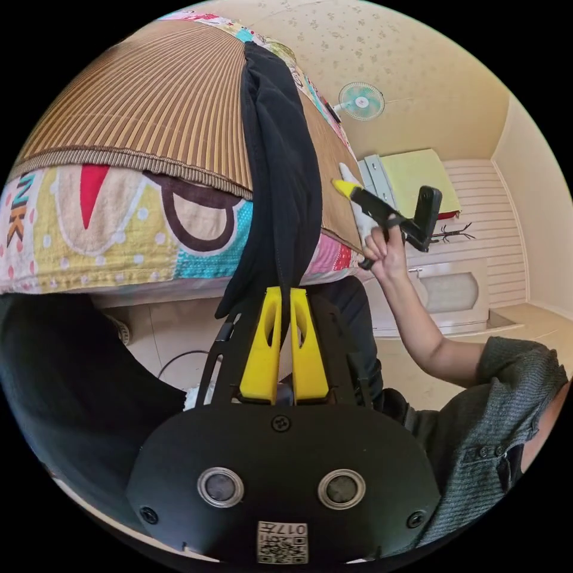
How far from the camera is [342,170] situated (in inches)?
21.60

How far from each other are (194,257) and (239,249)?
4.9cm

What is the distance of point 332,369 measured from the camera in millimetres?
69

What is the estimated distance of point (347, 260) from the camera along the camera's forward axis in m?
0.454

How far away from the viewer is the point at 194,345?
0.691 m

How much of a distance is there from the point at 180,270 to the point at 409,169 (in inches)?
102.46

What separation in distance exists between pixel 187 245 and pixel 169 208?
33 mm

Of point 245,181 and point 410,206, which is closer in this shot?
point 245,181

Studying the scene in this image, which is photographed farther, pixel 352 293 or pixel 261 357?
pixel 352 293

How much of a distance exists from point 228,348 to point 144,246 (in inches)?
3.86

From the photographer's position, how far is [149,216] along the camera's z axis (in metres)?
0.086

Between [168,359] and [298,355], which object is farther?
[168,359]

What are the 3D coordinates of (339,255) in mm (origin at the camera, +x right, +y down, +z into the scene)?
(123, -93, 398)

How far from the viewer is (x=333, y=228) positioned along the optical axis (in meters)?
0.357

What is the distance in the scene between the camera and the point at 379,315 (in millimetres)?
2279

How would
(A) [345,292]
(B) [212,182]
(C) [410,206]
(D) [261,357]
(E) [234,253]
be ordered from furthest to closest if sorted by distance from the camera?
(C) [410,206] > (A) [345,292] > (E) [234,253] > (B) [212,182] > (D) [261,357]

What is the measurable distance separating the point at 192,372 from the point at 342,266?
762mm

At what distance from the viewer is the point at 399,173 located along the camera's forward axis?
154.7cm

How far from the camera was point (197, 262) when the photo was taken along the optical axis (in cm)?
13.7

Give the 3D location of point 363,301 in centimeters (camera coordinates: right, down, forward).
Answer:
(21.3, 2.3, 46.6)

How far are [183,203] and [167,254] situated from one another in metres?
0.042

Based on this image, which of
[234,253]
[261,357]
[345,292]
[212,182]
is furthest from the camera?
[345,292]

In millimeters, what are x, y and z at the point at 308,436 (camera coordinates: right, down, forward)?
(6, 46, 42)
